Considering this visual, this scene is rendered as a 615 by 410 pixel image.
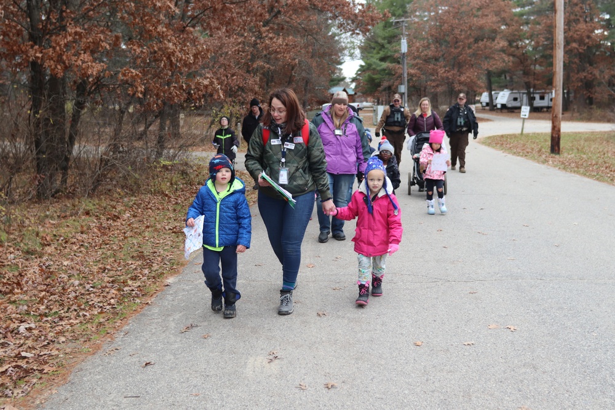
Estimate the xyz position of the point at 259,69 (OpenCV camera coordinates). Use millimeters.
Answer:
(-1951, -5538, 25016)

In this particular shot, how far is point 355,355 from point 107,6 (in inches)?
370

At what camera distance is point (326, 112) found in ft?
28.4

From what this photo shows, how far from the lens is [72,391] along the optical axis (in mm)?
4102

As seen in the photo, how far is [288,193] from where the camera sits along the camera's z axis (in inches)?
209

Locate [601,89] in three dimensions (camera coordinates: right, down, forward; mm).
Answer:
(26181, -10286, 54375)

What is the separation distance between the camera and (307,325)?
17.3 feet

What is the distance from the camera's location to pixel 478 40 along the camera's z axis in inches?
2153

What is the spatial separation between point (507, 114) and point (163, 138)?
59.6m

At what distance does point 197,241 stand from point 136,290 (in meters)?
1.70

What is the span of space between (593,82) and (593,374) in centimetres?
5866

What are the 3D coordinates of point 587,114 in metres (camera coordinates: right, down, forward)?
(23.82, -7.71, 52.09)

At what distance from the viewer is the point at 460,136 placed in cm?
1551

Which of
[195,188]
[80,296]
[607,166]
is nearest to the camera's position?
[80,296]

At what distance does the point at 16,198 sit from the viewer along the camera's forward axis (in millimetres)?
10148

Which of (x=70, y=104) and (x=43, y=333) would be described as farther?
(x=70, y=104)

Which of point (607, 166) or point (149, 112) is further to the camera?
point (607, 166)

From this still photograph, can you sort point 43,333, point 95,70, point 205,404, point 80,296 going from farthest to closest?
point 95,70, point 80,296, point 43,333, point 205,404

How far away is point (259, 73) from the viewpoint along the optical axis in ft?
84.0

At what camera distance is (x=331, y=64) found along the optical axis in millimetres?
40938

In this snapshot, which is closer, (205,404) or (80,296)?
(205,404)

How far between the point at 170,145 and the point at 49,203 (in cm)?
343

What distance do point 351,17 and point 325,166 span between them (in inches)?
593
